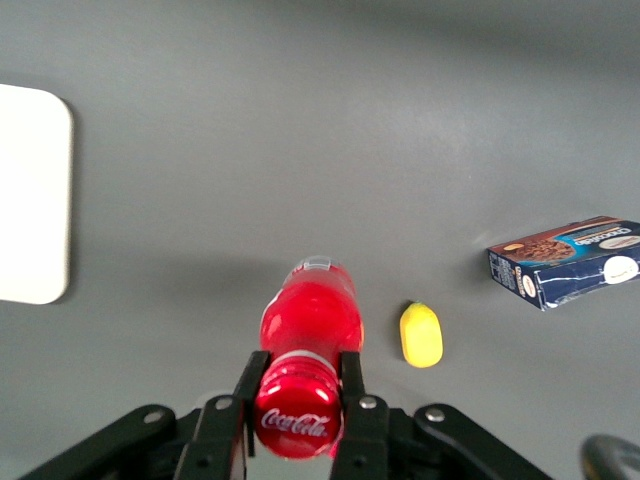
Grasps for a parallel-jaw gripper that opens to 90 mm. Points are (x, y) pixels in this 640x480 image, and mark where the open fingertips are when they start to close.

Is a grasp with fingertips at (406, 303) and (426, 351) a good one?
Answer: No

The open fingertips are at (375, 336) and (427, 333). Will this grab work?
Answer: No

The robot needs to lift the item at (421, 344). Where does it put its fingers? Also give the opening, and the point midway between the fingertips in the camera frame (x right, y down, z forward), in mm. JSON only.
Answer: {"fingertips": [[391, 333], [444, 329]], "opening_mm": 68, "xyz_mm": [120, 117, 495]}

